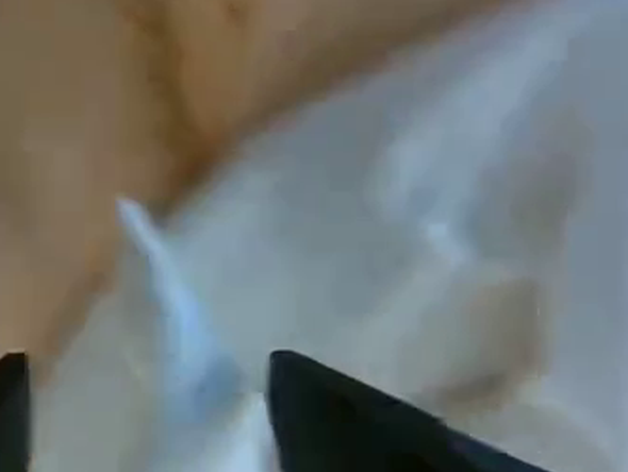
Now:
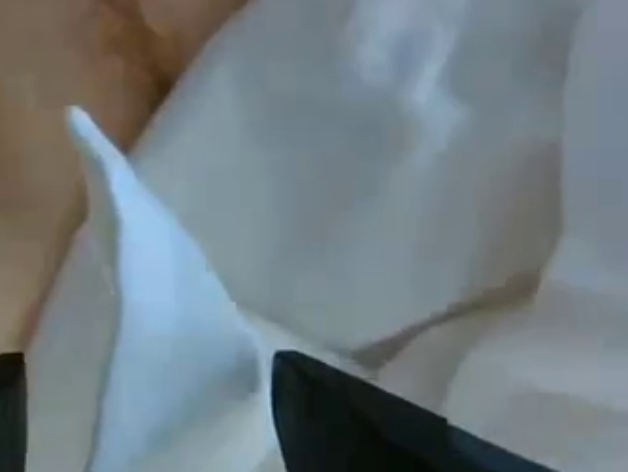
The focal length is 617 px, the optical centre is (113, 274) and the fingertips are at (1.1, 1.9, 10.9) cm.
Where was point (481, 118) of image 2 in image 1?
[484, 256]
